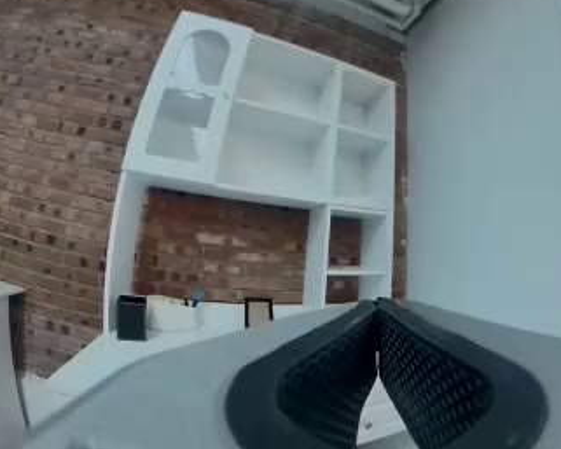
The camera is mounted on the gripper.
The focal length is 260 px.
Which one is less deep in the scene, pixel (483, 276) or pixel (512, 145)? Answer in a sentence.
Between pixel (512, 145) and pixel (483, 276), the nearer to the camera turns out to be pixel (512, 145).
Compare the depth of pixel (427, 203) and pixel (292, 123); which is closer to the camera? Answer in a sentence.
Of the two, pixel (427, 203) and pixel (292, 123), the one nearest the camera is pixel (292, 123).
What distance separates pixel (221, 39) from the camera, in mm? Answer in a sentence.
Along the camera's viewing axis, pixel (221, 39) is 884 mm out.
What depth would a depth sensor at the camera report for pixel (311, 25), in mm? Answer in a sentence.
The range from the camera to pixel (311, 25) is 1308 mm.
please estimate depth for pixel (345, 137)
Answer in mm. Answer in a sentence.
Seen from the camera, pixel (345, 137) lies at a depth of 1072 mm.
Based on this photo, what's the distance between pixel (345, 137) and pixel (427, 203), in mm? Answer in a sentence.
Pixel (345, 137) and pixel (427, 203) sit about 575 mm from each other.
